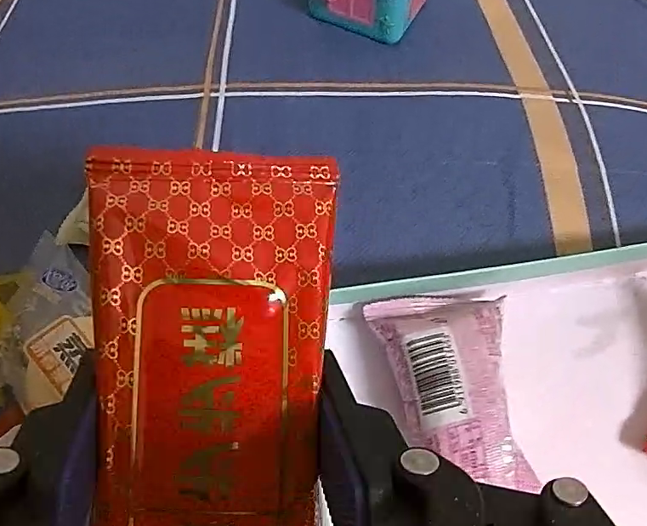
**Question:** Give me the depth of the spot at pixel column 511, row 2.
(A) 67.3 centimeters
(B) 19.3 centimeters
(C) 36.1 centimeters
**Answer:** C

**Question:** Which has more distance from the camera: the glossy red pouch at column 208, row 383 or the white tray at column 598, row 377?
(A) the glossy red pouch
(B) the white tray
**Answer:** B

**Question:** How far back from the lens is the spot at pixel column 217, row 103?
(A) 30.0 centimeters
(B) 96.1 centimeters
(C) 53.7 centimeters
(D) 16.7 centimeters
**Answer:** A

